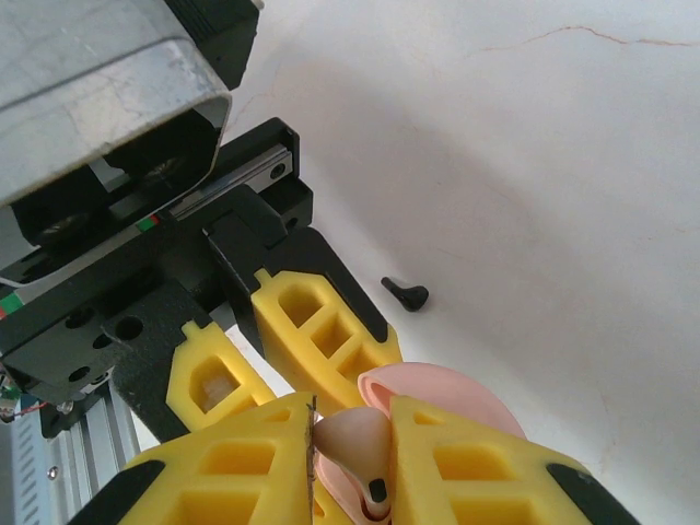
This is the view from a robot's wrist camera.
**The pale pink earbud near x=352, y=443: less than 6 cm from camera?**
no

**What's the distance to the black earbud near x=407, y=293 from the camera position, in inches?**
9.5 in

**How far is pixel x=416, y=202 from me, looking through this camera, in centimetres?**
27.5 cm

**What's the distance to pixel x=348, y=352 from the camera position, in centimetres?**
11.3 cm

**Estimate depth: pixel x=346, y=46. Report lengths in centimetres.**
37.8 cm

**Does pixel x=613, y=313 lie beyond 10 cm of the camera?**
yes

